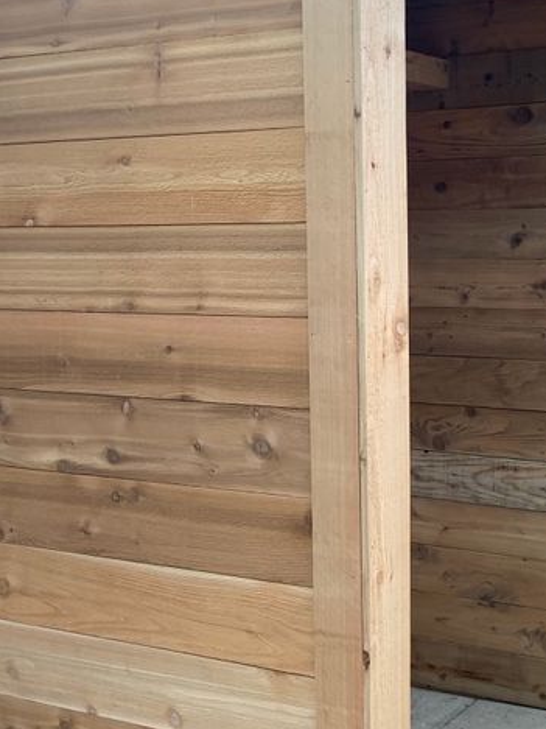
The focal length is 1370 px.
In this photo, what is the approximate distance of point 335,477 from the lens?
216 centimetres

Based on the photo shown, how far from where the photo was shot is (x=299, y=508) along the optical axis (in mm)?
2214

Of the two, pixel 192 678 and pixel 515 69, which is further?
pixel 515 69

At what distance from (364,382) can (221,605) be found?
0.50m

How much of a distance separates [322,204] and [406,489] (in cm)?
48

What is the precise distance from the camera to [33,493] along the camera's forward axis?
2.58 metres

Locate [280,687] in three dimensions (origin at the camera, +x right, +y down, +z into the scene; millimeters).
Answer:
(13, 537, 2258)

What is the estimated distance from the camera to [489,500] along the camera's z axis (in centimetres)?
387

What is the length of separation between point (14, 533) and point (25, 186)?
0.65 meters

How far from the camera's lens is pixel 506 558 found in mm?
3839

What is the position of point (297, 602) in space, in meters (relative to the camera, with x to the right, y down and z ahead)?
(0.04, 0.39, 2.23)

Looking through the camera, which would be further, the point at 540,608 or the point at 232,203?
the point at 540,608

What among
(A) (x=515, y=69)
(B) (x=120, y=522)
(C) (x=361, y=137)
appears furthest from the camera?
(A) (x=515, y=69)

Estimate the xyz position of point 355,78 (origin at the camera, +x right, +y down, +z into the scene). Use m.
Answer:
(0.12, -0.42, 2.06)

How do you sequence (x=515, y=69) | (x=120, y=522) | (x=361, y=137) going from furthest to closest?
(x=515, y=69), (x=120, y=522), (x=361, y=137)

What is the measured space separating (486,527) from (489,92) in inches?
47.4

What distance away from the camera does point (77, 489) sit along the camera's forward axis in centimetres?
251

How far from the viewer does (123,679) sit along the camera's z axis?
247 cm

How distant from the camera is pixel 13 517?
8.55 feet

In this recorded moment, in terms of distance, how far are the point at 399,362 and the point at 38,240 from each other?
2.42 ft

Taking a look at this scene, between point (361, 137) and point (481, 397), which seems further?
point (481, 397)

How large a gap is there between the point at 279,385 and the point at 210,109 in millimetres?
460

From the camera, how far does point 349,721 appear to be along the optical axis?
2174 millimetres
